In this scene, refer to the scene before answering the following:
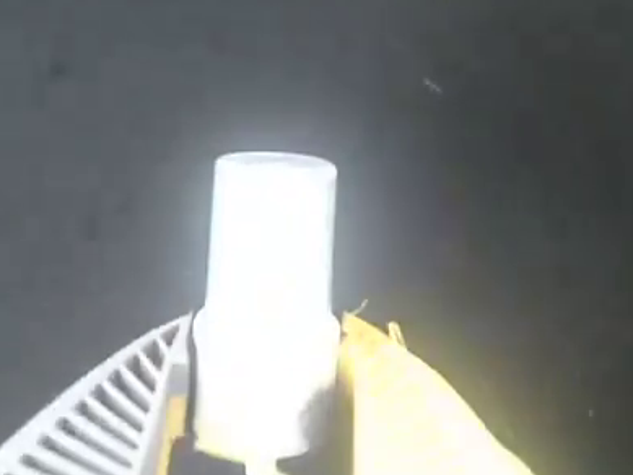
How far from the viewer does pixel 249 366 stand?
0.391 ft

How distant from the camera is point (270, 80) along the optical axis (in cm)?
26.9

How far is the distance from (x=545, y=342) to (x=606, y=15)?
11.3 cm

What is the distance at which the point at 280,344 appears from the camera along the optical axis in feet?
0.391

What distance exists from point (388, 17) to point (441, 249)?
8.6 centimetres

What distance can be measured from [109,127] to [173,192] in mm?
36

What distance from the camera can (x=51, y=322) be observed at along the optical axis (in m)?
0.267

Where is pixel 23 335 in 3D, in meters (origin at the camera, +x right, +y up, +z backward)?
(-0.107, -0.036, -0.267)

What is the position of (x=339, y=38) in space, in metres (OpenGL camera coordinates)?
(0.008, 0.072, -0.268)

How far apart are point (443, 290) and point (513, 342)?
0.092 ft

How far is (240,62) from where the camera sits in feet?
0.889

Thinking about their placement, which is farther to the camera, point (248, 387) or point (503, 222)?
point (503, 222)

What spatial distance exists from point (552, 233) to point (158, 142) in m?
0.143

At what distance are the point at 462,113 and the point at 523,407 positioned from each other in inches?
3.98

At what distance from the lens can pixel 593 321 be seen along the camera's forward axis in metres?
0.246

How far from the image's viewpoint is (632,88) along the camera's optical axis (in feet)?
0.833

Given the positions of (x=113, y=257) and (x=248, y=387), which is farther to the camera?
(x=113, y=257)

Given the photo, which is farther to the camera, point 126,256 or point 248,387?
point 126,256

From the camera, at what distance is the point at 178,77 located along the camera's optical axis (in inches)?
10.76

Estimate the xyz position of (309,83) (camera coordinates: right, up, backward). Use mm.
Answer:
(-2, 56, -267)

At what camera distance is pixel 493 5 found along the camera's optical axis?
0.263m
